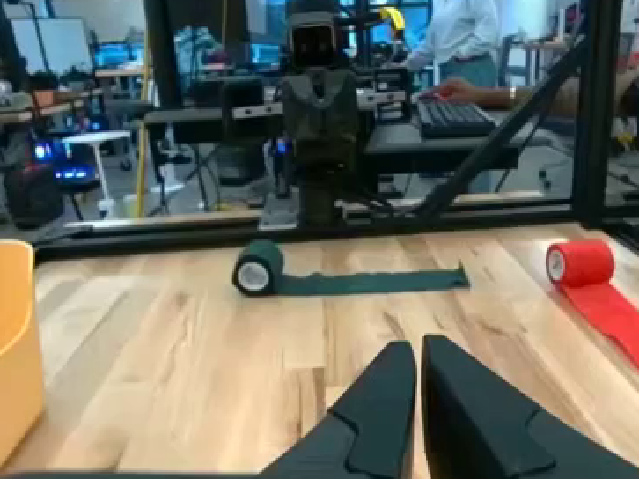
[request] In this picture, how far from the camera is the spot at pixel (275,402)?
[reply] 43.1 cm
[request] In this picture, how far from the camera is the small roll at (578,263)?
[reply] 54.9 cm
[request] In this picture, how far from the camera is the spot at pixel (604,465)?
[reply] 5.7 cm
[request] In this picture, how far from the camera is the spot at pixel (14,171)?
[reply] 417.0 cm
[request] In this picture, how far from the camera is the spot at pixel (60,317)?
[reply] 61.5 cm
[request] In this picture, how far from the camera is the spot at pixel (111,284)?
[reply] 69.1 cm
